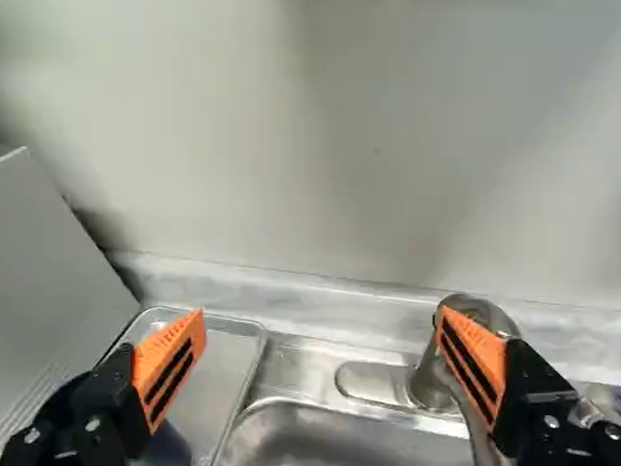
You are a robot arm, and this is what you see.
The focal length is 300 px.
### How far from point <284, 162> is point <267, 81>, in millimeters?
approx. 86 millimeters

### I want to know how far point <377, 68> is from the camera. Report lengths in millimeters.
approx. 273 millimeters

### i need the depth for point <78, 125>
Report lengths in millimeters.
approx. 388 millimeters

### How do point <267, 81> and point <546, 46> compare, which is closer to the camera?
point <546, 46>

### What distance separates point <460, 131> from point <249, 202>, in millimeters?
approx. 260 millimeters

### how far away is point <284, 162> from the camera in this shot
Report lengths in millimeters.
approx. 353 millimeters

